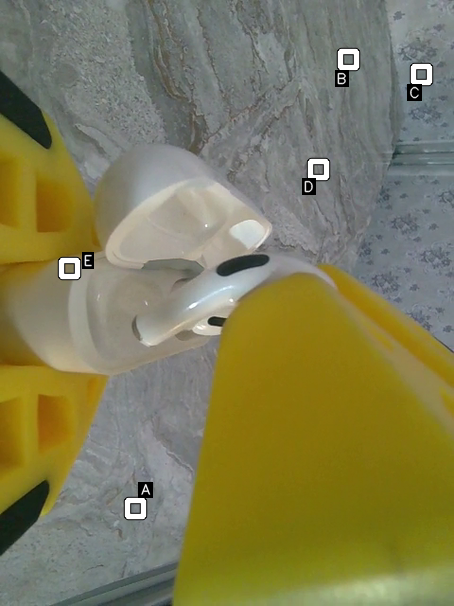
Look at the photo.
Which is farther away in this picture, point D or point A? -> point D
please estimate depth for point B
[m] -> 0.431
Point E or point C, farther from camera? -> point C
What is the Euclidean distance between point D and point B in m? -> 0.135
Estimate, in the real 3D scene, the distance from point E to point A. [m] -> 0.317
